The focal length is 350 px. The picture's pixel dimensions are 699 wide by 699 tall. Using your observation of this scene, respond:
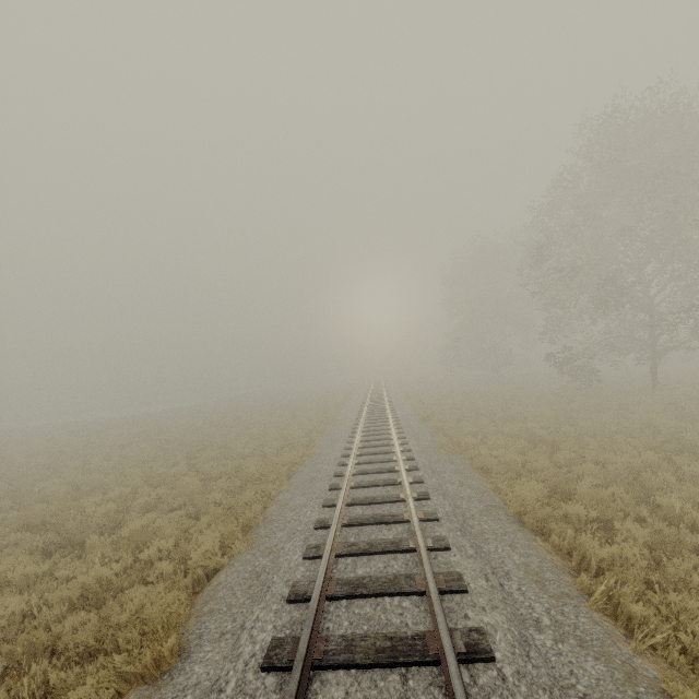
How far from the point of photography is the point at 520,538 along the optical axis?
6.23m

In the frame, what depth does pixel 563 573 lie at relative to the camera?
531 centimetres

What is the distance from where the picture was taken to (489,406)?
71.3 feet

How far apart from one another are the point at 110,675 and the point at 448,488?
7130mm

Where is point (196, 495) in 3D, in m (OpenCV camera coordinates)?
(-4.44, 4.22, 10.11)

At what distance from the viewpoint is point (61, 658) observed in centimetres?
484

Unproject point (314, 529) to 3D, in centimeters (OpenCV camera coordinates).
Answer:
(-71, 361, 702)

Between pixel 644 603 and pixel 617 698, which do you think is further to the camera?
pixel 644 603

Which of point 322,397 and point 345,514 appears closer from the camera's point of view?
point 345,514

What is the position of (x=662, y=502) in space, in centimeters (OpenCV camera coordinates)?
(641, 315, 716)

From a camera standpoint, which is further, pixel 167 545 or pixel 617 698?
pixel 167 545

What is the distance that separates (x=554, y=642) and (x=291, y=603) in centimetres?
327

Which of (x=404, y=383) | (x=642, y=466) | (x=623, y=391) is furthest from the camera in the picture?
(x=404, y=383)

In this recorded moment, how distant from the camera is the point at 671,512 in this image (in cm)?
688

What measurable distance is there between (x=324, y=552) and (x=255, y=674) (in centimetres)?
203

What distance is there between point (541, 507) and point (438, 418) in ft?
43.2

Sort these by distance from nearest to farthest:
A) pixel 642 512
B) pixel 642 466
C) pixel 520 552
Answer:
1. pixel 520 552
2. pixel 642 512
3. pixel 642 466

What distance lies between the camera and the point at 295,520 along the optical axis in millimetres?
7934

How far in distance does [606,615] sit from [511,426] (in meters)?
10.8

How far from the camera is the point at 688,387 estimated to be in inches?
811

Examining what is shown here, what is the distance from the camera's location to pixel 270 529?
300 inches

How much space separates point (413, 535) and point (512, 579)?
170 cm

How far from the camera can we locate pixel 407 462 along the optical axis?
10992 mm
